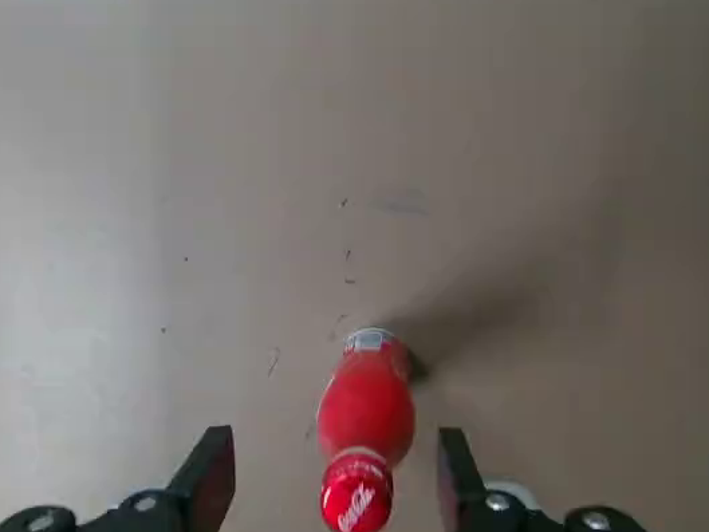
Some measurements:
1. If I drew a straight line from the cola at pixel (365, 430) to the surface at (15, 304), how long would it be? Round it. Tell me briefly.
About 30 centimeters.
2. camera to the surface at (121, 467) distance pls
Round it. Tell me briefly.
The depth is 39 centimeters.
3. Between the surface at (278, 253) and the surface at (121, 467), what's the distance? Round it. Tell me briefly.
I get 20 centimeters.
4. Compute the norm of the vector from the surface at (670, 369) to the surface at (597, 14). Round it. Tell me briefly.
25 centimeters
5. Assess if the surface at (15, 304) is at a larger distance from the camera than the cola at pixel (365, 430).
yes
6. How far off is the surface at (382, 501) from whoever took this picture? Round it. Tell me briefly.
Approximately 19 centimeters.
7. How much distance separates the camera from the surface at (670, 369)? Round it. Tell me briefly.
Maybe 35 centimeters.
